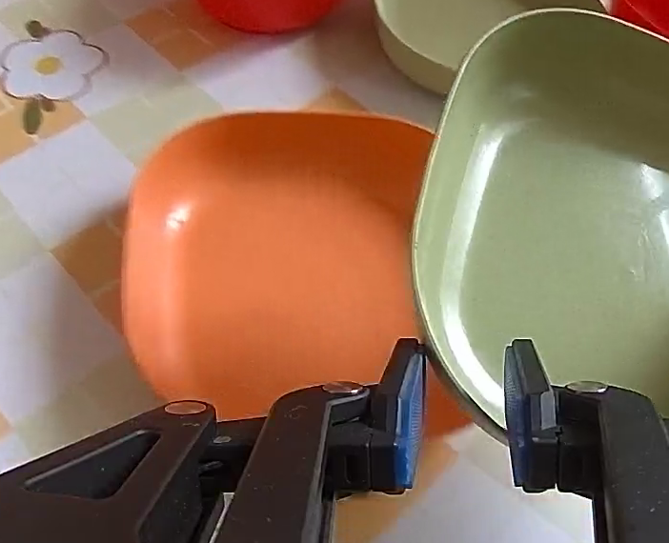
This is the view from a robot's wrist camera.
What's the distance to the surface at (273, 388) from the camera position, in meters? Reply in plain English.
From the lens, the surface at (273, 388) is about 0.253 meters away.
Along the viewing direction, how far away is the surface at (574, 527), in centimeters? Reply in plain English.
Seen from the camera, the surface at (574, 527) lies at a depth of 24.2 centimeters.
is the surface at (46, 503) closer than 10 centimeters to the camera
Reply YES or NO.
YES
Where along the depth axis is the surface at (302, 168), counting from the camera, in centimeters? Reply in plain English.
Seen from the camera, the surface at (302, 168) lies at a depth of 30.3 centimeters.
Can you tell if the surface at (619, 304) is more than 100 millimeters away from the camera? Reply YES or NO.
YES
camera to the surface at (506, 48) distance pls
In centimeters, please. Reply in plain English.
The range from the camera to the surface at (506, 48) is 19.6 centimeters.
